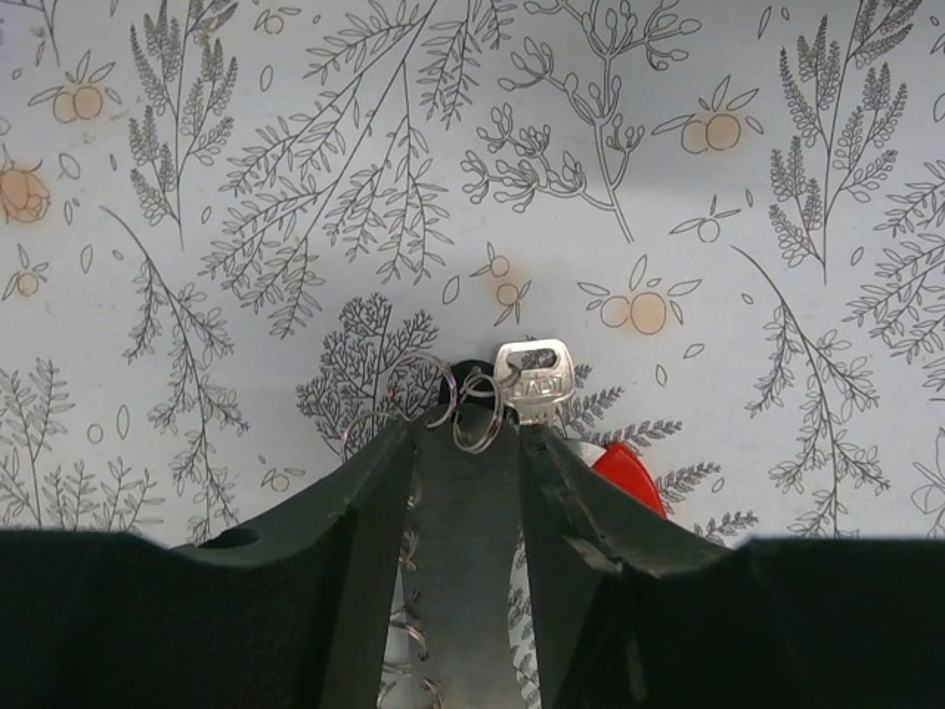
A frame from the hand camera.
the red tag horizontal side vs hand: right
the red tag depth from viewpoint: 17.4 cm
